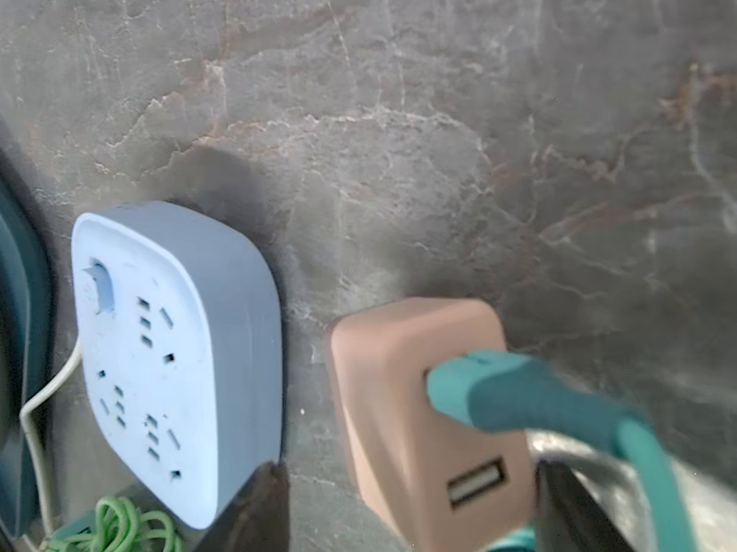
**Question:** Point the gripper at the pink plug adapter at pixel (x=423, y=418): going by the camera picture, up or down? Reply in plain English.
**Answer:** Up, toward the pink plug adapter at pixel (x=423, y=418).

